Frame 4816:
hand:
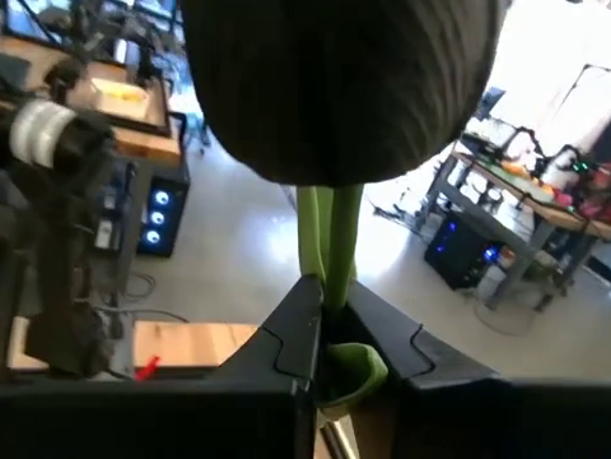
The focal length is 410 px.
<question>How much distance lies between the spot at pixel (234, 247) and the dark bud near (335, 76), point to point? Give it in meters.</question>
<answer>2.67</answer>
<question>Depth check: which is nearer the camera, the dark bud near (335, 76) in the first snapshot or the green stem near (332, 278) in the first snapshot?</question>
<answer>dark bud</answer>
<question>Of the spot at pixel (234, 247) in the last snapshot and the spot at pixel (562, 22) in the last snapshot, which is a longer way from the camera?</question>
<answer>spot at pixel (562, 22) in the last snapshot</answer>
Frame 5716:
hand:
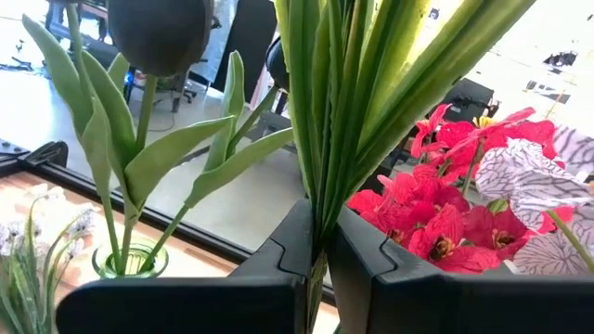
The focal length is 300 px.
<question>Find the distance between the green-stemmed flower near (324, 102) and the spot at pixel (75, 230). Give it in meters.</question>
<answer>0.42</answer>
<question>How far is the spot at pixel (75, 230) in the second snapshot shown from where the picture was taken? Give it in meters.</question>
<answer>0.38</answer>
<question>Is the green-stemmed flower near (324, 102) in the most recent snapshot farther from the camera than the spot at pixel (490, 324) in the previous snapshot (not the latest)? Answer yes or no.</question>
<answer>no</answer>
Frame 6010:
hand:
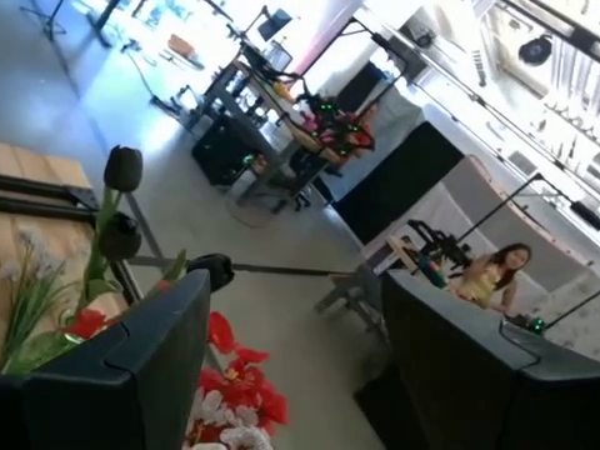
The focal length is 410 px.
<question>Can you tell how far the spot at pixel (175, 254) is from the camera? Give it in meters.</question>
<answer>2.38</answer>
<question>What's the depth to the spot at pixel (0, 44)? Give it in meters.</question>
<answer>2.56</answer>
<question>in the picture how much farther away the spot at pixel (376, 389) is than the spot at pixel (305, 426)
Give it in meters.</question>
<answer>0.50</answer>
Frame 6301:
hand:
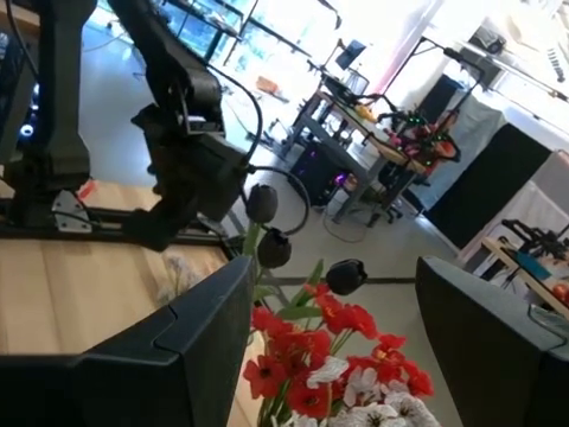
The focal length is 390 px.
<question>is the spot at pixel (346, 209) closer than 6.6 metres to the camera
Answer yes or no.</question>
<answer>yes</answer>
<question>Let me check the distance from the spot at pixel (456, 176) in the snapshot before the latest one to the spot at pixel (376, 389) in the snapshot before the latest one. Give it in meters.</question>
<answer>2.88</answer>
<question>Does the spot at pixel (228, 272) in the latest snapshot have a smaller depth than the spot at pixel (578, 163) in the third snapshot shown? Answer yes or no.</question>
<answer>yes</answer>
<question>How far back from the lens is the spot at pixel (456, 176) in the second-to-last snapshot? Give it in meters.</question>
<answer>4.71</answer>
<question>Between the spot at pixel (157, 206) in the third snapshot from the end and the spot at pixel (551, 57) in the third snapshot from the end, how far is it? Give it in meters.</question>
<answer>5.55</answer>
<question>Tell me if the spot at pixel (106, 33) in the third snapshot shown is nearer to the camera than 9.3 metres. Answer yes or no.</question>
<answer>yes</answer>
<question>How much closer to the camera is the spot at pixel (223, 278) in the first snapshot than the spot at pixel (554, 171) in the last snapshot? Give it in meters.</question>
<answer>1.74</answer>
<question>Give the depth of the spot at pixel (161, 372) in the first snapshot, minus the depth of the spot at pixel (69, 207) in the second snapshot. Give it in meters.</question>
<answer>0.20</answer>
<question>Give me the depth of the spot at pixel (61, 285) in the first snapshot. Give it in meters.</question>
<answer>0.40</answer>
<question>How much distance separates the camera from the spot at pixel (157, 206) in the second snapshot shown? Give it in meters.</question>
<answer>1.88</answer>
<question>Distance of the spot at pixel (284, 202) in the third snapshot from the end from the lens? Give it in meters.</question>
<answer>2.61</answer>
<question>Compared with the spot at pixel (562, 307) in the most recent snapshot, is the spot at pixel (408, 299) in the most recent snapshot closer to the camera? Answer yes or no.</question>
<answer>no</answer>
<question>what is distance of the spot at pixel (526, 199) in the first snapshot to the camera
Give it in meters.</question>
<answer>2.99</answer>
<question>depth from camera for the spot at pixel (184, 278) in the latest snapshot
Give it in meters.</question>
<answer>0.70</answer>
